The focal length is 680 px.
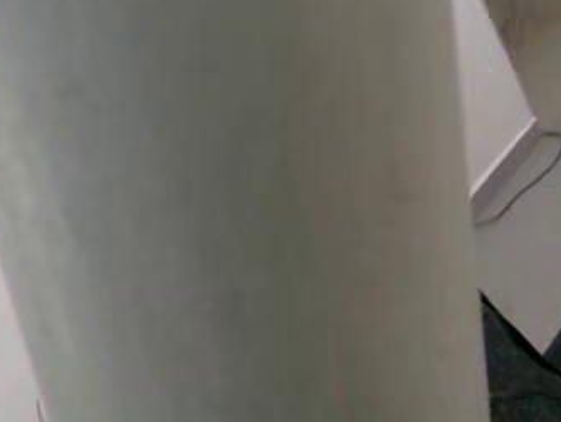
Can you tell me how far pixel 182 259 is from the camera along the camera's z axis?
50 mm

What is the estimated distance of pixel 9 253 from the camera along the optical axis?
54 mm

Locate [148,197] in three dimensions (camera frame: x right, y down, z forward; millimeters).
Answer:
(-10, -1, 49)

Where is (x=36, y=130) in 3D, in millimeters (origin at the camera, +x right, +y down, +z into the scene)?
(-18, -6, 50)

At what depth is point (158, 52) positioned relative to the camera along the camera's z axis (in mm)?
47

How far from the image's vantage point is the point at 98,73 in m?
0.048

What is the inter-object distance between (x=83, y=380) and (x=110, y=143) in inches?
0.73

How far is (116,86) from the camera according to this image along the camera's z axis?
4.8 cm

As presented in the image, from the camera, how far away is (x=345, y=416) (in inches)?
2.01

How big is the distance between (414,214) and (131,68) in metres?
0.024

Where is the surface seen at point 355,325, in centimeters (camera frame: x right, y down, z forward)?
(0.6, 0.9, 5.3)

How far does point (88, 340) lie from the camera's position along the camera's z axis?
0.168 ft

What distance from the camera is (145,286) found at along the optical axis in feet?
0.166

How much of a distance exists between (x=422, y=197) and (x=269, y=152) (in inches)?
0.54

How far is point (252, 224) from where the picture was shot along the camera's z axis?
0.165ft
